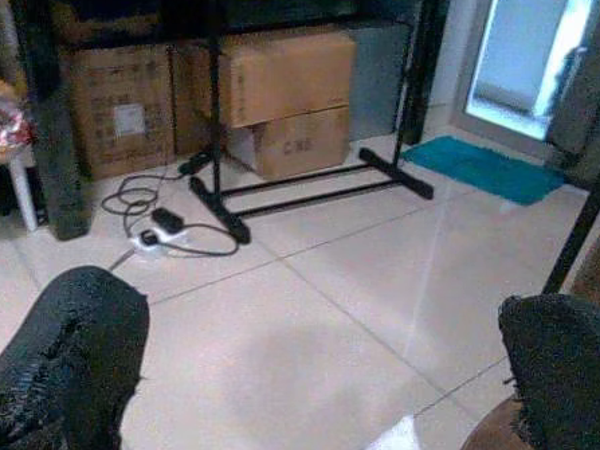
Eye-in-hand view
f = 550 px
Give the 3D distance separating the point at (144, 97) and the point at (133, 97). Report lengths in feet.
0.1 ft

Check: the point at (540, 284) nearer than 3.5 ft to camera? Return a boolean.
False

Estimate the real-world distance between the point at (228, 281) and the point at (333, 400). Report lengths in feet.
1.4 ft

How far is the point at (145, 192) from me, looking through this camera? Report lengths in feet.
5.3 ft

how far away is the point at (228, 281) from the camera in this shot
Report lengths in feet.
4.2 ft

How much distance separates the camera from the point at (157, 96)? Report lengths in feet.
5.4 ft

